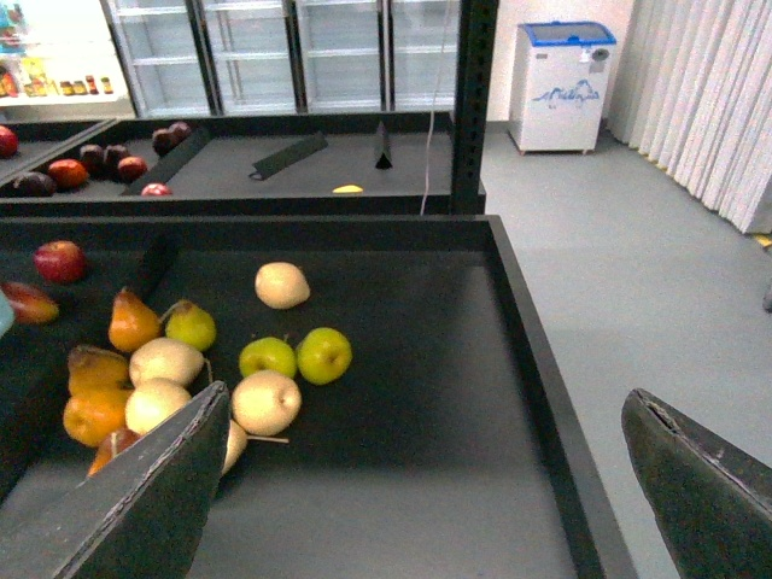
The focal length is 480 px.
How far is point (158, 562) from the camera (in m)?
0.07
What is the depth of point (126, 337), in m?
0.70
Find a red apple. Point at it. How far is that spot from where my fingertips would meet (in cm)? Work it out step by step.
Where the fingertips would meet: pixel (424, 403), depth ≈ 10.0 cm
Red apple: pixel (60, 258), depth ≈ 87.1 cm
Ahead = object depth - fingertip depth = 87.1 - 10.0 = 77.1 cm
Right of the fingertips ≈ -60.4 cm
Down from the fingertips ≈ -8.9 cm
Distance = sqrt(ahead^2 + right^2 + down^2) = sqrt(77.1^2 + (-60.4)^2 + (-8.9)^2) = 98.3 cm
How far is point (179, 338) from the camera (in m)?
0.70
